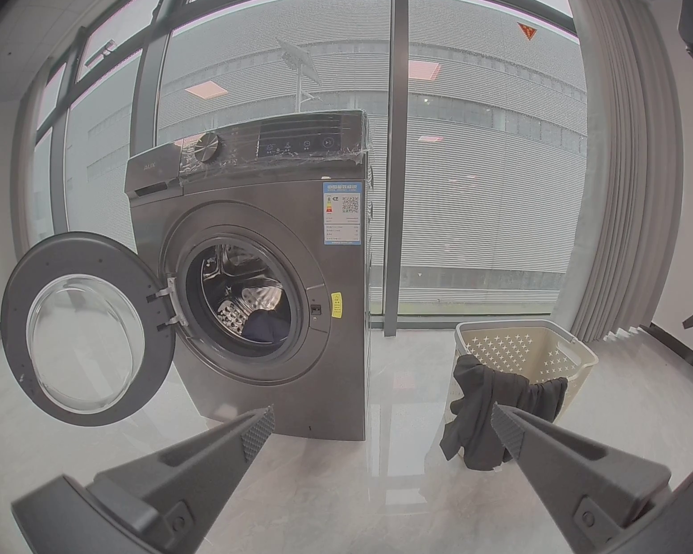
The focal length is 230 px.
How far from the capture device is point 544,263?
1.095m

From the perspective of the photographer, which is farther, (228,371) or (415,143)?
(415,143)

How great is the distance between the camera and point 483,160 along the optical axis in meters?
0.980

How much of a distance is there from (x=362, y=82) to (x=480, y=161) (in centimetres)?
70.4

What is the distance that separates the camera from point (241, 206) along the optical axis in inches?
16.85

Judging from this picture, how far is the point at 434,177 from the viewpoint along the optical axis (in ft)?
3.465

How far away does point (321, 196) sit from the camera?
15.64 inches

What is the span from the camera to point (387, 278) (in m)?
1.105

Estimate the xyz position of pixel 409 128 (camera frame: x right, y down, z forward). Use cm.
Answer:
(28.2, -72.8, 99.0)

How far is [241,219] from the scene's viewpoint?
1.447ft

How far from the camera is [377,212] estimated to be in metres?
1.096

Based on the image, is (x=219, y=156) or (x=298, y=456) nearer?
(x=219, y=156)

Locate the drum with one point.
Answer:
[239, 296]

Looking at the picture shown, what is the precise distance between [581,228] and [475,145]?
2.363ft

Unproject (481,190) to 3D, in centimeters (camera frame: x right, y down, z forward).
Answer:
(68.1, -46.1, 103.2)

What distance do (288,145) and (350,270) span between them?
0.250 metres

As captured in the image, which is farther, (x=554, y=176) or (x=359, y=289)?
(x=554, y=176)

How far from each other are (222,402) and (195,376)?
0.115m
